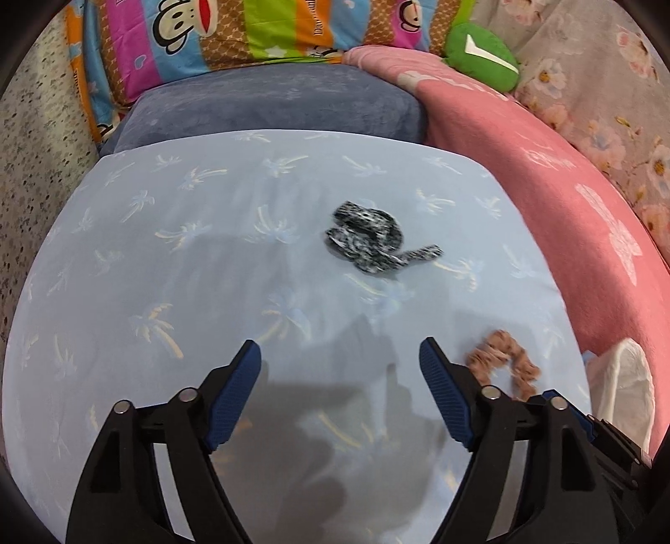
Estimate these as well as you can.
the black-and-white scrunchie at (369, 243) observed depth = 194mm
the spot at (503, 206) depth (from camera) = 287mm
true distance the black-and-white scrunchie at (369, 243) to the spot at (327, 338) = 78mm
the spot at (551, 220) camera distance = 317mm
